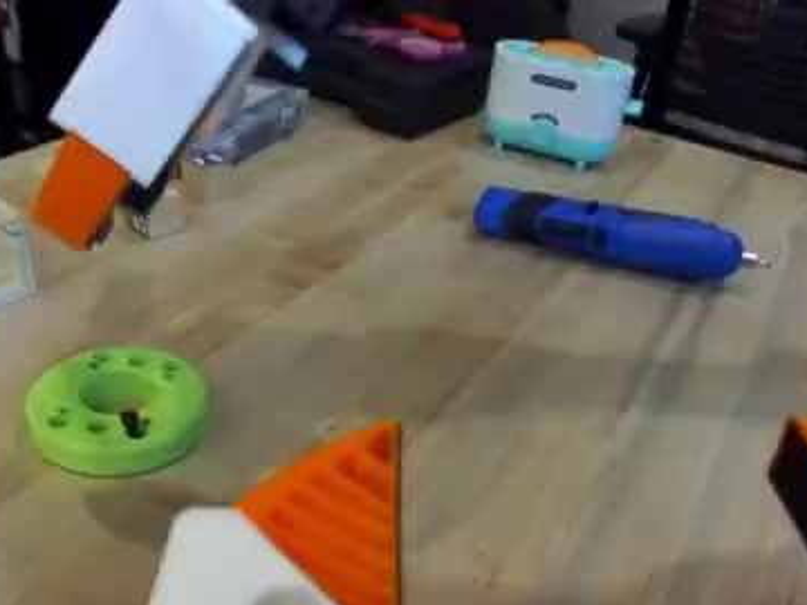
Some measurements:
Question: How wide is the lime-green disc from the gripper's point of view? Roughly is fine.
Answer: Approx. 86 millimetres.

